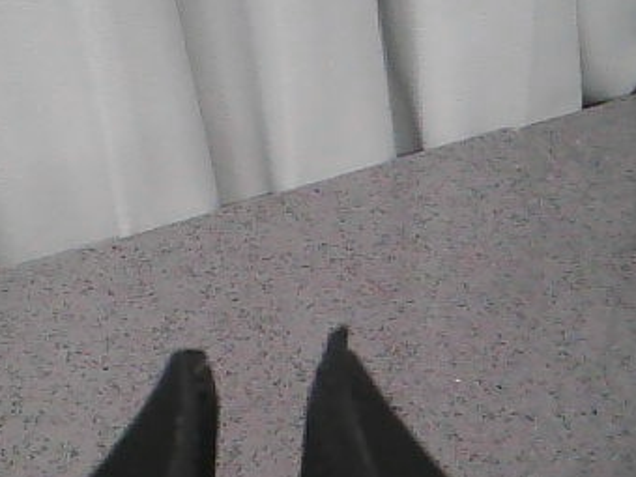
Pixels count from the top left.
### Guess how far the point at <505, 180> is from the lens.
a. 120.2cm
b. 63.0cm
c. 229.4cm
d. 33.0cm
b.

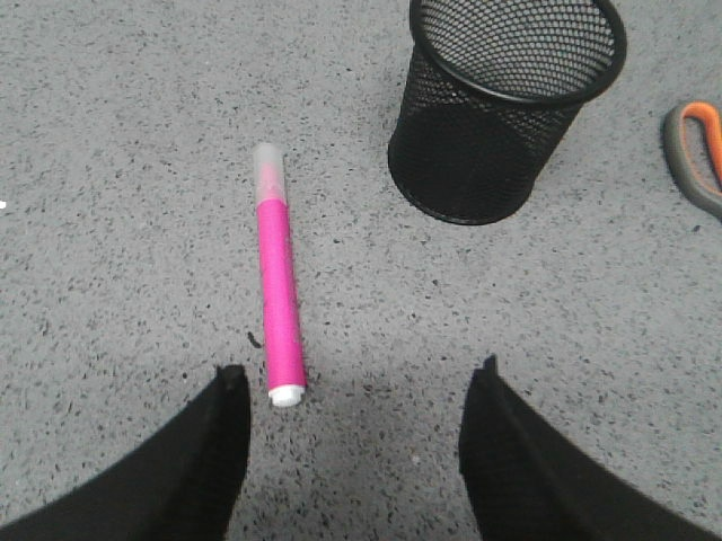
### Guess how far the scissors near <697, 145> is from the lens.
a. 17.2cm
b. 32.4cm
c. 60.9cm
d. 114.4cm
b.

